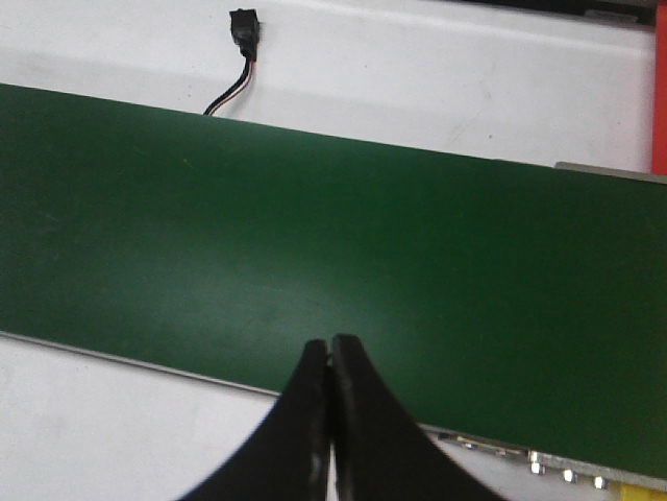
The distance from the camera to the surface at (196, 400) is 32.2 cm.
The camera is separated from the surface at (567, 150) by 35.9 cm.
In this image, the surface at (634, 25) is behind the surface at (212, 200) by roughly 10.1 cm.
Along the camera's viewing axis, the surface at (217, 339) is 26.3 cm out.
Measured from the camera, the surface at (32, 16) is 43.7 cm away.
